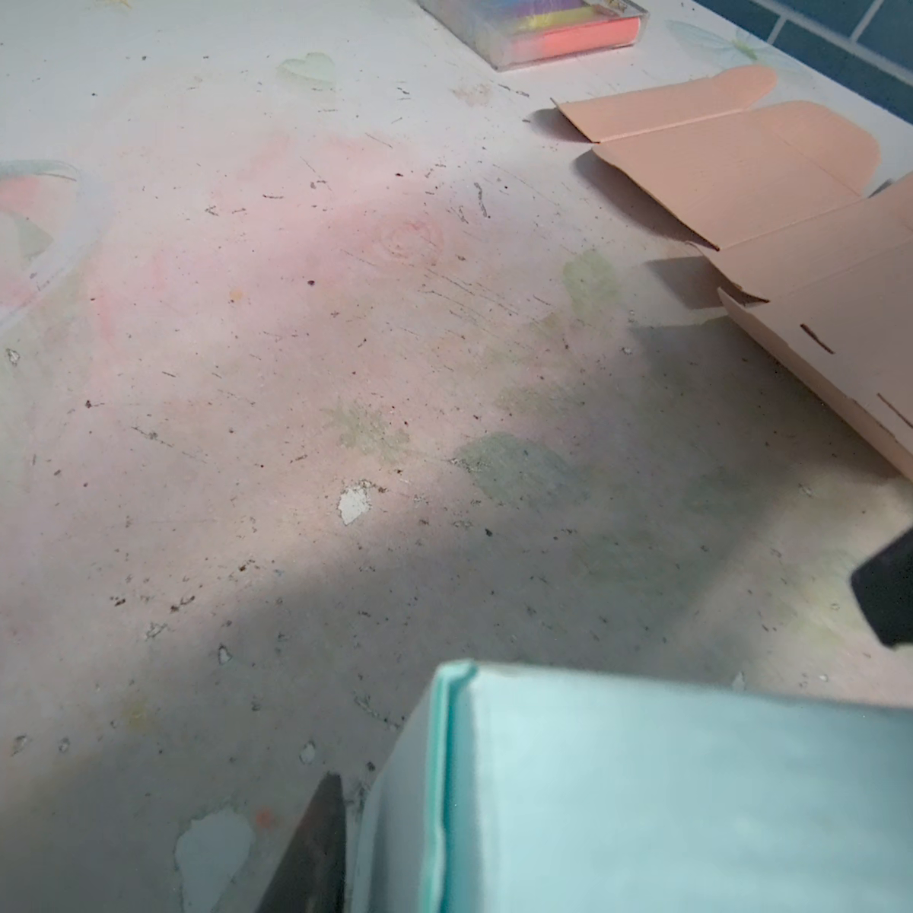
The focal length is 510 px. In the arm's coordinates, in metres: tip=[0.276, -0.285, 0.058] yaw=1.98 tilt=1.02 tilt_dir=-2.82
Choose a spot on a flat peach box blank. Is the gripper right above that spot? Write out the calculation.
Flat peach box blank: pixel (875, 316)
Going straight down, the gripper lands at: (369, 808)
Gap right in the image ~ 0.261 m
Gap up in the image ~ 0.207 m
Image right, in the arm's axes = (cos(yaw), sin(yaw)) = (cos(1.98), sin(1.98)) = (-0.398, 0.917)
Image up, in the arm's axes = (-sin(yaw), cos(yaw)) = (-0.917, -0.398)
Move = gap right * image right + gap up * image up = 0.261 * (-0.398, 0.917) + 0.207 * (-0.917, -0.398) = (-0.294, 0.157) m
New position = tip + move = (0.276, -0.285) + (-0.294, 0.157) = (-0.018, -0.128) m
Distance to move = sqrt((-0.294)**2 + 0.157**2) = 0.333 m
Lined up (within 0.02 m)? 0.333 >= 0.02, so no
